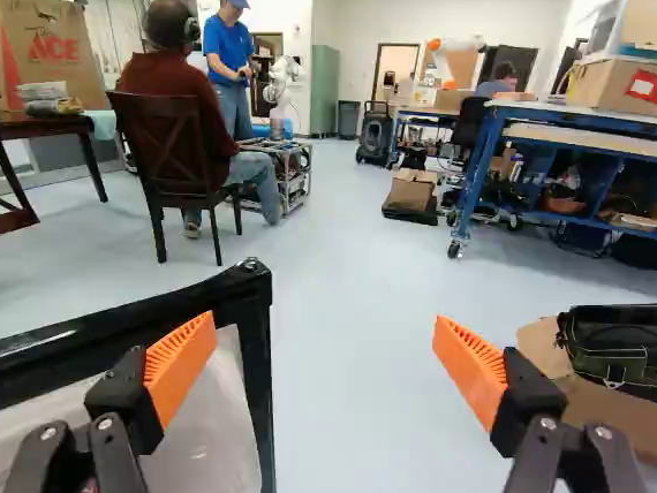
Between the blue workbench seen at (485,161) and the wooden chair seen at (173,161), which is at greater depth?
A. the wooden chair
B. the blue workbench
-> B
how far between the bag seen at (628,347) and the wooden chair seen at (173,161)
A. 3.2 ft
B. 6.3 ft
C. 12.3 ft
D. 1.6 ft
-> B
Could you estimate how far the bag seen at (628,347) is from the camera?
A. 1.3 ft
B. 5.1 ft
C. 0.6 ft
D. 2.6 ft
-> D
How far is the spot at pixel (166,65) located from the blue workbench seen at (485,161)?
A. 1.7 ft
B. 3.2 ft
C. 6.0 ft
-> C
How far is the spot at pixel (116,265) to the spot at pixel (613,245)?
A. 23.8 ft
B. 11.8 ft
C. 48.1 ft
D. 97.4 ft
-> B
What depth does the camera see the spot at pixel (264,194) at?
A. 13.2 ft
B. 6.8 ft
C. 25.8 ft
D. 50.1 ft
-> B
